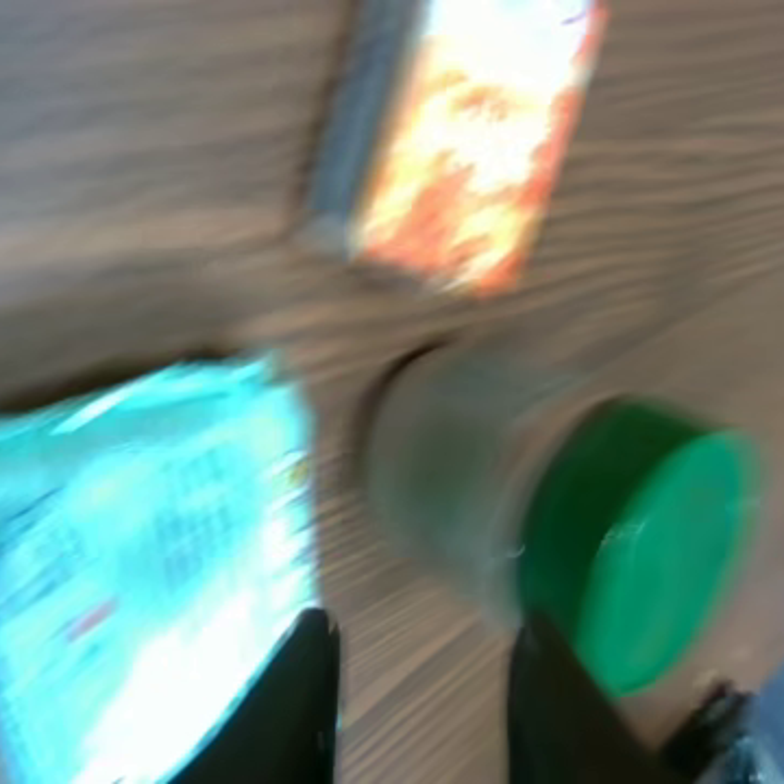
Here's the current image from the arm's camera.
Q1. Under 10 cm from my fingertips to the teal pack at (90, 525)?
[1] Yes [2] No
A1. 1

